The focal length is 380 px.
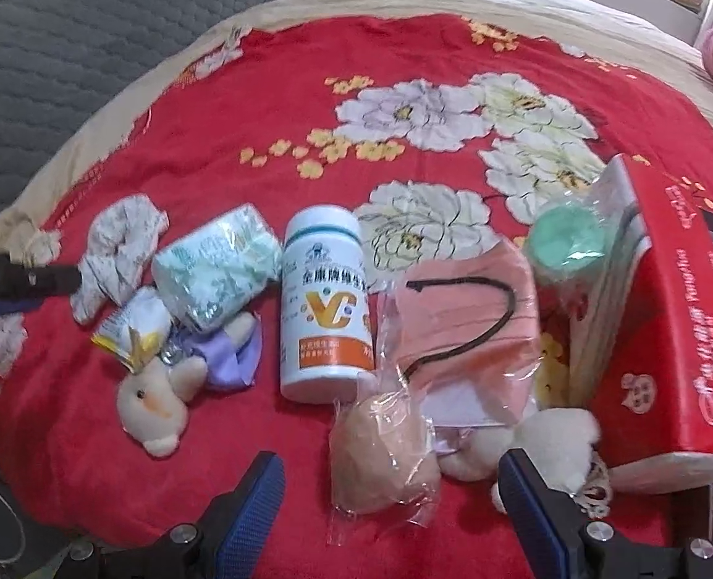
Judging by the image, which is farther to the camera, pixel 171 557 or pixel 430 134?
pixel 430 134

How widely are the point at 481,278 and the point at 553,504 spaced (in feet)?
0.415

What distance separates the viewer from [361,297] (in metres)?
0.200

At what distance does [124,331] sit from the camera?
0.601 feet

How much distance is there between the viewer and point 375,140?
331mm

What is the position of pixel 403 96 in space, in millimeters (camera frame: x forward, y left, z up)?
(387, -47, 221)

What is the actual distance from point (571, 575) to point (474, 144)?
336mm

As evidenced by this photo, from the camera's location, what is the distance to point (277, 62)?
0.486 m

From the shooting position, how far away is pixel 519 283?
16.7cm

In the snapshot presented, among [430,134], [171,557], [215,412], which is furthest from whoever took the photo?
[430,134]

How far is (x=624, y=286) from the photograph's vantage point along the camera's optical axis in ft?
0.479

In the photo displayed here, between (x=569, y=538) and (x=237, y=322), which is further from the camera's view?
(x=237, y=322)

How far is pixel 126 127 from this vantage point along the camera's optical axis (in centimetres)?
45.9

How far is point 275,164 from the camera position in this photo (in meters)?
0.321

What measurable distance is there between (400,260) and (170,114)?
1.373ft

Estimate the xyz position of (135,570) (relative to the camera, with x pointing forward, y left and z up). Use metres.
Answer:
(0.056, 0.053, -0.059)

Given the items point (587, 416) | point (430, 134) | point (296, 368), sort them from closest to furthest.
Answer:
point (587, 416) → point (296, 368) → point (430, 134)

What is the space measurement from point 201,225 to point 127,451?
17.1cm

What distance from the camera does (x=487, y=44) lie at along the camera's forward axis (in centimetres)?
46.3

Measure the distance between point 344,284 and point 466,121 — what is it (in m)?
0.253

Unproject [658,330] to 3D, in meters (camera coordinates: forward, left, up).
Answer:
(0.118, -0.121, -0.011)

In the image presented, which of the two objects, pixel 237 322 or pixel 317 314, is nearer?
pixel 317 314

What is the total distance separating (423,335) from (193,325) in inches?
4.81
